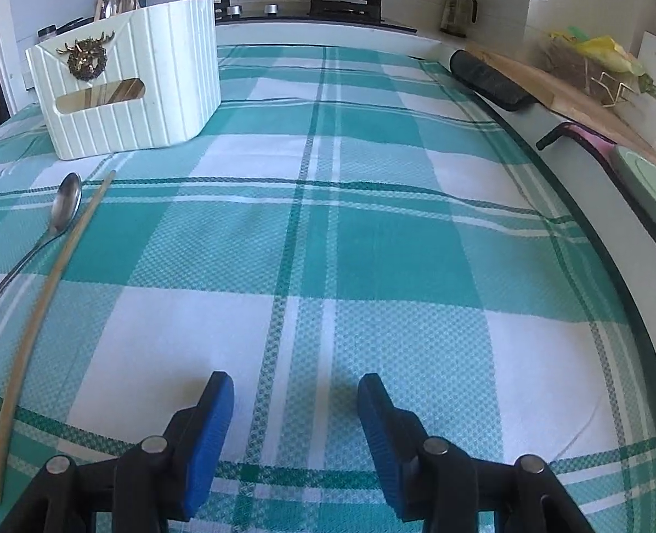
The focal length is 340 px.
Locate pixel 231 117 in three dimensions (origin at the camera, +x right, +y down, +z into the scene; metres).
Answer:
(-0.089, -0.145, 0.293)

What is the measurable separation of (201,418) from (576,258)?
23.9 cm

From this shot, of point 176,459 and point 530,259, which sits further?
point 530,259

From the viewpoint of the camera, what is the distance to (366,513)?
0.090 meters

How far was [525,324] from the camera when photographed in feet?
0.490

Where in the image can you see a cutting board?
[552, 81]

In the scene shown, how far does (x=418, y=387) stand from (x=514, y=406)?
0.046 meters

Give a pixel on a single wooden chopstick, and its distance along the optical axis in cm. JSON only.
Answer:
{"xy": [41, 307], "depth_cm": 12.7}

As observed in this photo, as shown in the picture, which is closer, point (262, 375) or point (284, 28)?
point (262, 375)

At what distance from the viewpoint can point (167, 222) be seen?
0.590 ft

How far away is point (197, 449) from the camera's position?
6.9cm

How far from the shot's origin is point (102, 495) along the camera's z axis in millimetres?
52

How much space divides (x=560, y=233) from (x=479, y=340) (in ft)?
0.437

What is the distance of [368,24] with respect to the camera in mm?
604

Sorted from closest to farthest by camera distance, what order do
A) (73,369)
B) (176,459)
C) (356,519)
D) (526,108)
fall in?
(176,459)
(356,519)
(73,369)
(526,108)

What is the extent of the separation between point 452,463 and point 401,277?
106 mm

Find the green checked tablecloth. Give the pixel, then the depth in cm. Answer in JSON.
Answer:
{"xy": [354, 219], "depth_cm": 19.3}

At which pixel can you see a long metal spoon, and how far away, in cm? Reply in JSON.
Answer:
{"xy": [64, 205], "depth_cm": 16.7}

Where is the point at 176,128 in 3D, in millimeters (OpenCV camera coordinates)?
(-121, -115, 240)

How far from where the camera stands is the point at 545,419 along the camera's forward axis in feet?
0.377

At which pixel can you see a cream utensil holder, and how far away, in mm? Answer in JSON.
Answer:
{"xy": [130, 81], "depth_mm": 199}

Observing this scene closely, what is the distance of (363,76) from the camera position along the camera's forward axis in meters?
0.431
